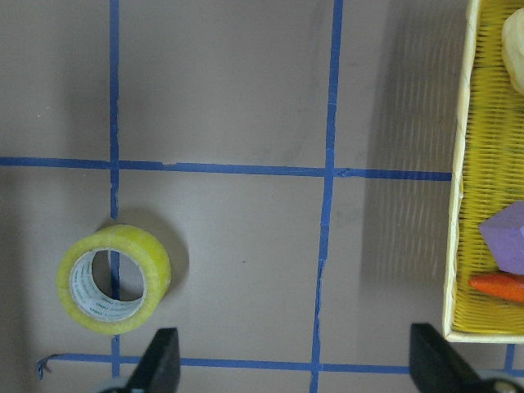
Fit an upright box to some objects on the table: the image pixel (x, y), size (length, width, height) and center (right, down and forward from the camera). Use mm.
- yellow tape roll: [78, 292]; [114, 106, 51]; [-160, 88, 422] mm

